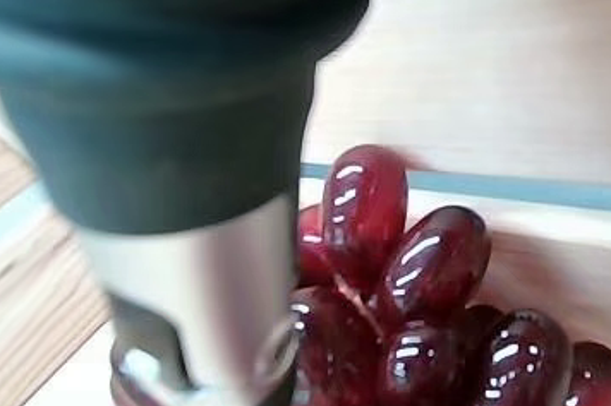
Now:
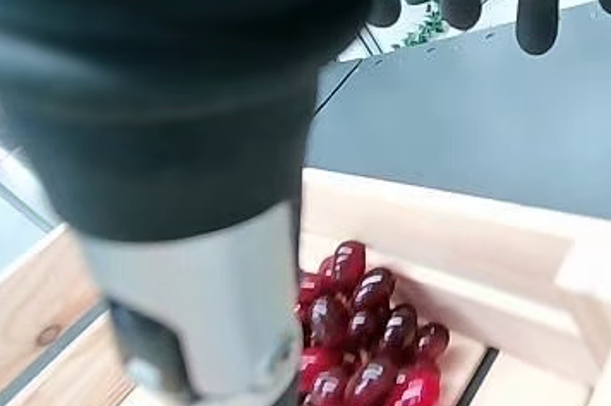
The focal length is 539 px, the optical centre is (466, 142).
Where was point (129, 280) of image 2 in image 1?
on the gripper
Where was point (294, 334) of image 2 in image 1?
on the gripper
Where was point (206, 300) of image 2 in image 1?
on the gripper
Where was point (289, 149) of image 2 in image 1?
on the gripper
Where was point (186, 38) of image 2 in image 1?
on the gripper
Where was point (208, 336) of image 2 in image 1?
on the gripper
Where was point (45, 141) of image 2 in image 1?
on the gripper
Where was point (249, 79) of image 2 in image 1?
on the gripper
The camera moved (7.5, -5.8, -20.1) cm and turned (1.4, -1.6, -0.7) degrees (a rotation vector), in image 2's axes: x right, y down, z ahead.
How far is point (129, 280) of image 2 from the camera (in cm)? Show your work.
In image 1: it moves with the camera, so can't triangulate
Depth by eye ≈ 6.2 cm
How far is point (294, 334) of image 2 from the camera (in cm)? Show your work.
In image 1: it moves with the camera, so can't triangulate
Depth by eye ≈ 7.8 cm
